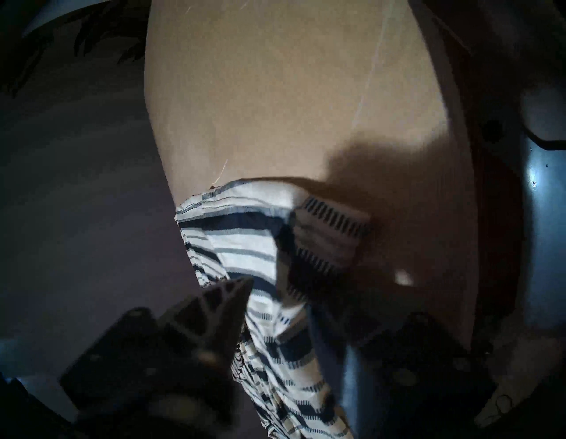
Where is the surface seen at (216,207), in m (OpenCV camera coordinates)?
(-0.057, -0.009, 0.191)

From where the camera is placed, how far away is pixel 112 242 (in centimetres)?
86.5

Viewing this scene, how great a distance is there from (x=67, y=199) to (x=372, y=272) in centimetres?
115.7

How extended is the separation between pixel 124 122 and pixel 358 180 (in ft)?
3.732

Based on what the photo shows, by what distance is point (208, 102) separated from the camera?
6.17 inches

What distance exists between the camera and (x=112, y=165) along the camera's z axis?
847 mm

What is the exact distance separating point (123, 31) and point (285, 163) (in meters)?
1.074

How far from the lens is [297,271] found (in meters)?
0.097

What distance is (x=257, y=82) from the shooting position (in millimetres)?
100

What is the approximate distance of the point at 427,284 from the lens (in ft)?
0.207

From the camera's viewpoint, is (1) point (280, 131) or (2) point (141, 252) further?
(2) point (141, 252)

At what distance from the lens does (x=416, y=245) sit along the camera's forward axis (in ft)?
0.205

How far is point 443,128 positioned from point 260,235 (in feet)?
0.365

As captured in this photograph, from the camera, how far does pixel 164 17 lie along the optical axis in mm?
193

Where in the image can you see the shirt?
[276,306]

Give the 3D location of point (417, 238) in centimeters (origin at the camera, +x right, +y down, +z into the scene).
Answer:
(4.2, 0.6, 6.2)

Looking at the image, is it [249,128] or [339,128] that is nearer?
[339,128]

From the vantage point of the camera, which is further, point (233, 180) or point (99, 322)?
point (99, 322)
